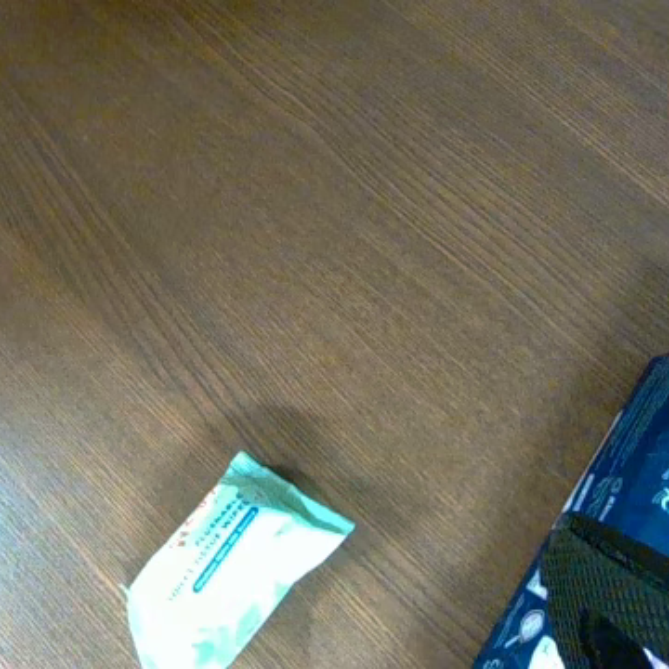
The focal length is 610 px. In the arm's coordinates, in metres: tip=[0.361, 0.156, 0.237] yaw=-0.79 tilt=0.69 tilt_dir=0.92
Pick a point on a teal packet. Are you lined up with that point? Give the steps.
Teal packet: at (257, 536)
Where the gripper would land if it went straight down: (295, 499)
Error right in the picture ≈ -0.018 m
Error up in the picture ≈ -0.017 m
Picture right, in the arm's axes = (cos(yaw), sin(yaw)) = (cos(-0.79), sin(-0.79)) = (0.704, -0.710)
Picture up, in the arm's axes = (-sin(yaw), cos(yaw)) = (0.710, 0.704)
Move = error right × picture right + error up × picture up = -0.018 × (0.704, -0.710) + (-0.017) × (0.710, 0.704) = (-0.025, 0.001) m
Goal = tip + move = (0.361, 0.156) + (-0.025, 0.001) = (0.336, 0.157) m
Distance to move = √((-0.025)² + 0.001²) = 0.025 m
Lined up (within 0.02 m)? 0.025 ≥ 0.02, so no
